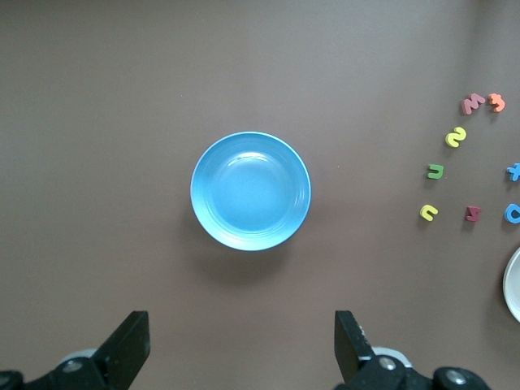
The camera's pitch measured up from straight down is 8 deg.
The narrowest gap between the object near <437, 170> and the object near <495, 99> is 12 cm.
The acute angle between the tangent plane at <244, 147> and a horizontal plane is 23 deg.
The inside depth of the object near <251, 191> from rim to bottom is 2 cm.
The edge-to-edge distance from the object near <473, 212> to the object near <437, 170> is 7 cm.
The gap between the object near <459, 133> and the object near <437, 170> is 3 cm.
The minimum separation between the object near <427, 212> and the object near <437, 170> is 5 cm.
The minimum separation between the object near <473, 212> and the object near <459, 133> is 11 cm.
